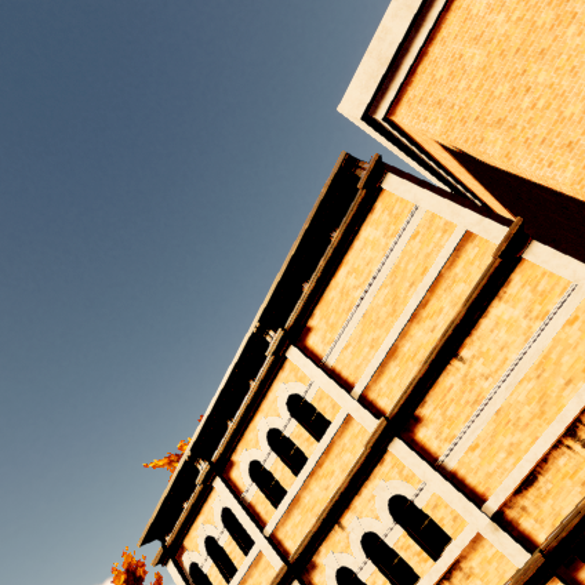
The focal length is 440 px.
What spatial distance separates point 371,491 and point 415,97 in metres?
7.49

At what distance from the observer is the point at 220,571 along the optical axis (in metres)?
10.6

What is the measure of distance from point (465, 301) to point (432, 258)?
1.01 meters

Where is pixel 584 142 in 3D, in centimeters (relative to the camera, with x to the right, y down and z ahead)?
(435, -224, 693)

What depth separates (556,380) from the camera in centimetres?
689

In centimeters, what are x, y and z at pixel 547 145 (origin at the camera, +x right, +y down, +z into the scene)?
(397, -230, 721)

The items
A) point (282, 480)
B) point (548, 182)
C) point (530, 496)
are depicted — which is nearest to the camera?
point (530, 496)

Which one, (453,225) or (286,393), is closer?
(453,225)

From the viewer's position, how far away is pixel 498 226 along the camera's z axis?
24.1ft

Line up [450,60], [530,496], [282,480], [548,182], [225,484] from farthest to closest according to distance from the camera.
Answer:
1. [225,484]
2. [282,480]
3. [450,60]
4. [548,182]
5. [530,496]

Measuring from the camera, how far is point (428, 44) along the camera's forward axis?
8.43 meters

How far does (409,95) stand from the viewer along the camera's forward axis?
8.58m

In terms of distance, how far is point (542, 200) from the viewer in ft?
30.7

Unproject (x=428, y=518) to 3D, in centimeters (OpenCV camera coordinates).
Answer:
(238, 400, 800)

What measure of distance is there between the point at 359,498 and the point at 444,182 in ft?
29.4

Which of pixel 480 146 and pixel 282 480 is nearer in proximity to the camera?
pixel 480 146

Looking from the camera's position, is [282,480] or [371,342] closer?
[371,342]

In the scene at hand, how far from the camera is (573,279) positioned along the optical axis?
22.0 feet

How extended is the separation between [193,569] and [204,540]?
3.60ft

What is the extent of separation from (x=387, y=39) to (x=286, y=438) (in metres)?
8.45

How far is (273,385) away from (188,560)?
5402 mm

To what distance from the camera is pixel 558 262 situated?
22.5 ft

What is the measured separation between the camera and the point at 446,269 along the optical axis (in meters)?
7.93
